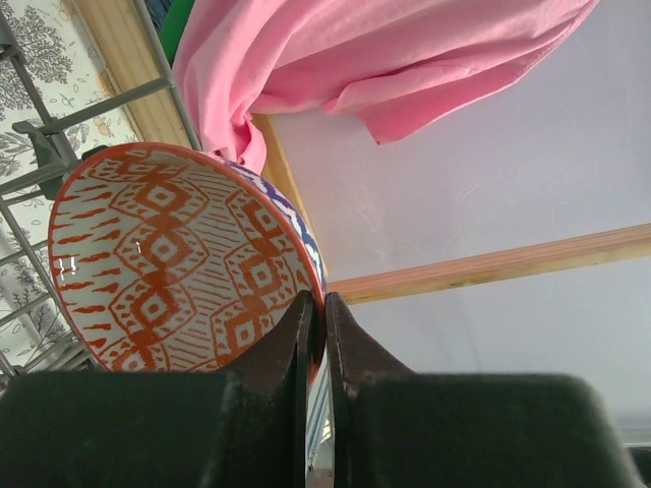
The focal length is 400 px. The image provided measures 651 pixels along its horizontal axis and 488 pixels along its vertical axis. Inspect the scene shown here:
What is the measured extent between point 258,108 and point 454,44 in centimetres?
26.3

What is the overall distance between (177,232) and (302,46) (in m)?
0.359

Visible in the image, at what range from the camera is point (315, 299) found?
0.130m

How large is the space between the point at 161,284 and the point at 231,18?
232 millimetres

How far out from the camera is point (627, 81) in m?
0.478

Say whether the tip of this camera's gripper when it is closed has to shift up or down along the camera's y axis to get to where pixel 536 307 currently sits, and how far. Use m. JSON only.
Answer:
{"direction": "down", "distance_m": 0.075}

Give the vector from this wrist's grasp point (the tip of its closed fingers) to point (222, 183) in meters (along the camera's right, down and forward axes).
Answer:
(-0.037, -0.044, 0.005)

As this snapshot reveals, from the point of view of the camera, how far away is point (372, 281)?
532 mm

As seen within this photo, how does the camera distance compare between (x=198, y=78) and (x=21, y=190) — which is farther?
(x=198, y=78)

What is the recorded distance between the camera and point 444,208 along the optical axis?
0.595 m

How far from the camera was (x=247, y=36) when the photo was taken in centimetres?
33.6

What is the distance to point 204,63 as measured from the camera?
0.329 m

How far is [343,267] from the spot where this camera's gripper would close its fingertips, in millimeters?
528

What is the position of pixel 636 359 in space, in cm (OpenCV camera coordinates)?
(49.7, 17.8, 62.8)

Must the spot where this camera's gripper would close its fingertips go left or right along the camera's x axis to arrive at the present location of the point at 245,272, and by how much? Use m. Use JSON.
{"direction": "left", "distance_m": 0.032}

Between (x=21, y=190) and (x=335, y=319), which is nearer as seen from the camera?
(x=335, y=319)

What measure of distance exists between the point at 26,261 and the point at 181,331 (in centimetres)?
16.1

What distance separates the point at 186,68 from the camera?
0.341 m

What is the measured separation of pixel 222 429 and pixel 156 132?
0.402 m

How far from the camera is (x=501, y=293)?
2.072 feet

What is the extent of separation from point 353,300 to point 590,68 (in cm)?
41.1

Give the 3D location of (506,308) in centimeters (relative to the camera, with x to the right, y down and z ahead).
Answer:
(29.0, 9.7, 64.1)

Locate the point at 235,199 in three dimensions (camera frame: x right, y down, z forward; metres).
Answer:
(-0.037, -0.020, 0.157)

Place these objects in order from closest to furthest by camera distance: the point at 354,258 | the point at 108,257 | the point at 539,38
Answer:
the point at 108,257, the point at 539,38, the point at 354,258

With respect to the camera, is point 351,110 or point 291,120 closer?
point 351,110

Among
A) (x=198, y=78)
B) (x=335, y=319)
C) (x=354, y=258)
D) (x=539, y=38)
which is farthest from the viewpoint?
(x=354, y=258)

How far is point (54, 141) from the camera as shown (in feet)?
0.687
